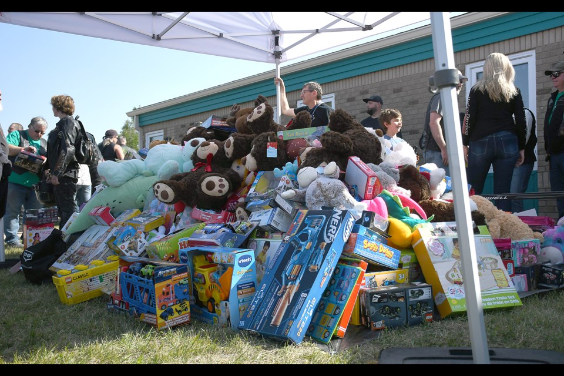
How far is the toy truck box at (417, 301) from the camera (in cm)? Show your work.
Endpoints: (418, 282), (418, 324)
True size ≈ 24.7 cm
Apparent size = 324 - 282 = 42 px
Focal length ≈ 440 px
Distance from the camera = focal length * true size / apparent size = 440 * 24.7 / 42 = 258.8 cm
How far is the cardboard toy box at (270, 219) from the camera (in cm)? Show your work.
Endpoints: (251, 212), (287, 230)
True size ≈ 29.2 cm
Apparent size = sqrt((287 - 251)^2 + (230 - 212)^2) = 40 px
Distance from the camera = focal length * true size / apparent size = 440 * 29.2 / 40 = 321.2 cm
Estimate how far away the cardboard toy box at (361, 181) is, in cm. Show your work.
Endpoints: (348, 157), (374, 197)
True size ≈ 34.5 cm
Apparent size = sqrt((374 - 348)^2 + (197 - 157)^2) = 48 px
Distance from the camera = focal length * true size / apparent size = 440 * 34.5 / 48 = 316.2 cm
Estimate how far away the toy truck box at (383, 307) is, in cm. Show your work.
Endpoints: (360, 307), (406, 307)
True size ≈ 26.2 cm
Apparent size = 406 - 360 = 46 px
Distance from the camera = focal length * true size / apparent size = 440 * 26.2 / 46 = 250.6 cm
